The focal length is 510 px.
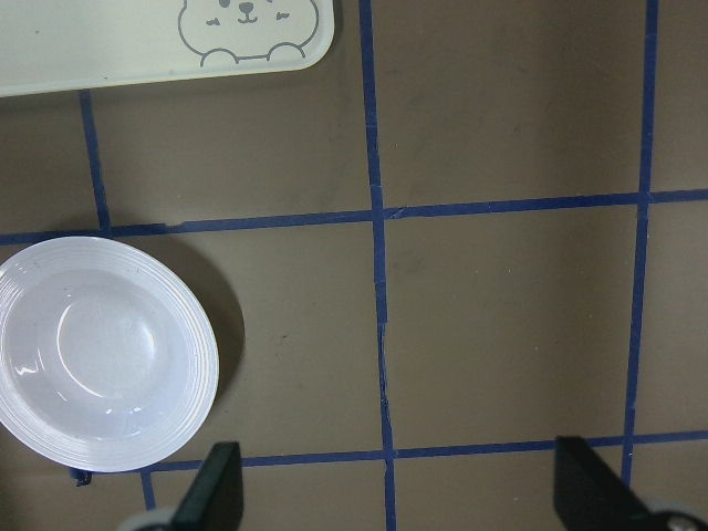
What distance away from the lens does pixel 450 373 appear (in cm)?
49.0

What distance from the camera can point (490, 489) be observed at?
51.6cm

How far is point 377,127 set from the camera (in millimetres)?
442

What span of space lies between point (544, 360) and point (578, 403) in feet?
0.189

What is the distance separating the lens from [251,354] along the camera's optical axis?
0.485 meters

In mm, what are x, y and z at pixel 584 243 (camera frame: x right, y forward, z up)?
(203, 463, 16)

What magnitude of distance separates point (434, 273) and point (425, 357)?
0.082 meters

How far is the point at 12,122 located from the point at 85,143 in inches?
2.54

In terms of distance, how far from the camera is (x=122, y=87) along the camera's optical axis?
17.09 inches

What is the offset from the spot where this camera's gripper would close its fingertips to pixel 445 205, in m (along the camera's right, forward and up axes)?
(0.065, 0.296, 0.111)

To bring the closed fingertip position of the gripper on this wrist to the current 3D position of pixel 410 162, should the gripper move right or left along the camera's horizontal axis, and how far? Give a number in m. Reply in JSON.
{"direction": "right", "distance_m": 0.033}

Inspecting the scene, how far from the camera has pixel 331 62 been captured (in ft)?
1.411

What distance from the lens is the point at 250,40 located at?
42.2 cm

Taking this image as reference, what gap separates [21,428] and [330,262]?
32.3 centimetres

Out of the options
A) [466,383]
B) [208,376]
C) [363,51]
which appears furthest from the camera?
[466,383]

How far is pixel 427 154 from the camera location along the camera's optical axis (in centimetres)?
44.6

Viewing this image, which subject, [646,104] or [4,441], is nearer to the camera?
[646,104]

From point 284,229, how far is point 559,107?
261mm

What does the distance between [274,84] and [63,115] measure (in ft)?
0.607

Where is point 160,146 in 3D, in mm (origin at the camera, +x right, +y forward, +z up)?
(-174, 445, 101)

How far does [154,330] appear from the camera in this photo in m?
0.470

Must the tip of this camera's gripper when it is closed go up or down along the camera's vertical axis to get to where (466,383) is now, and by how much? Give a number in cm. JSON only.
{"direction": "down", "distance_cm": 5.7}

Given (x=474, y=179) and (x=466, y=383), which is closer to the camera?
(x=474, y=179)

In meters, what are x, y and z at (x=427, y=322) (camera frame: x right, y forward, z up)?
(0.063, 0.479, -0.057)

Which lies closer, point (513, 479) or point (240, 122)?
point (240, 122)

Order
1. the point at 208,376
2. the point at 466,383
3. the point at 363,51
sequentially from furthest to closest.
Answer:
the point at 466,383, the point at 208,376, the point at 363,51

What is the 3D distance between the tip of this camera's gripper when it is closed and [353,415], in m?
0.351
